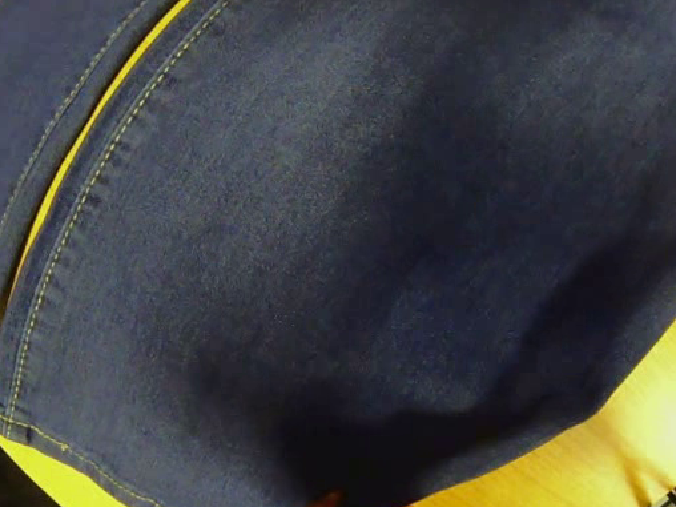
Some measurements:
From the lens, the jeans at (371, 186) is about 107 millimetres away.
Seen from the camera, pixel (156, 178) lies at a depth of 115 millimetres.
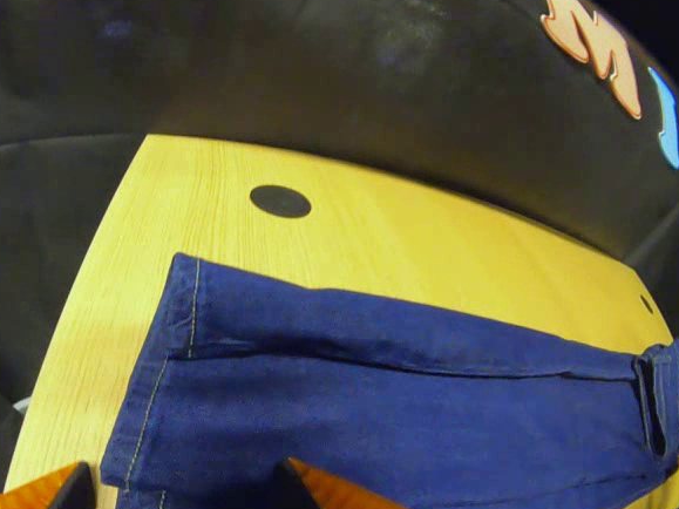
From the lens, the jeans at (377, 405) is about 188 millimetres away.
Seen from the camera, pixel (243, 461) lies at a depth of 135 millimetres.
